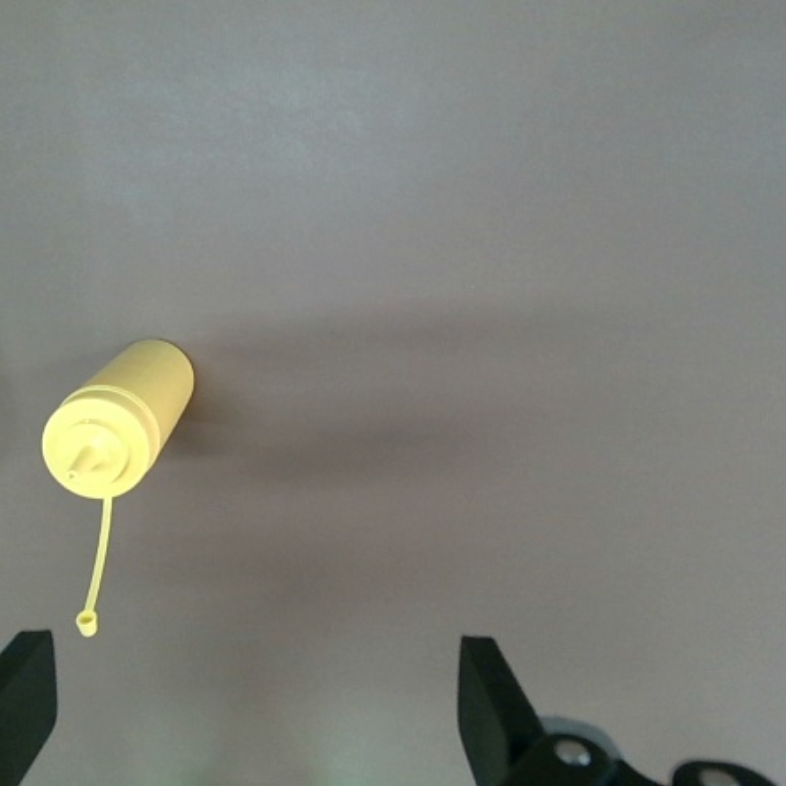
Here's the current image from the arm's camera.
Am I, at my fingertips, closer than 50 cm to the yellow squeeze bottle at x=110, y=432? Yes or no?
yes
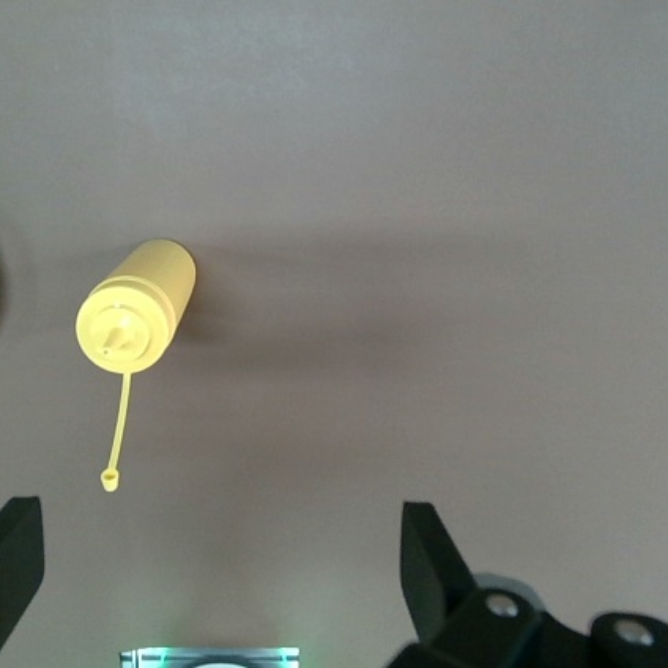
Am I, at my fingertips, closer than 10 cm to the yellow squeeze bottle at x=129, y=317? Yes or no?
no
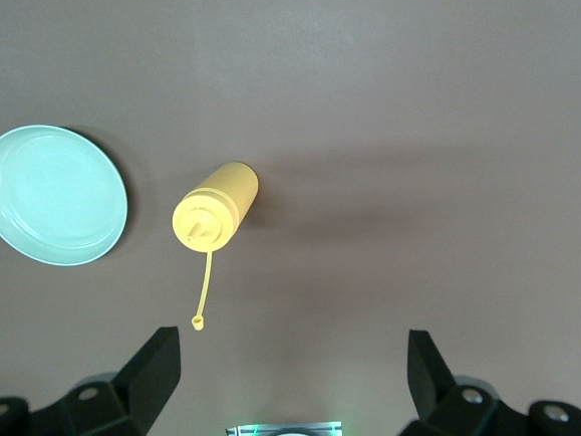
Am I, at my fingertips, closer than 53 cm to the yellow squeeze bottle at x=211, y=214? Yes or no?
yes
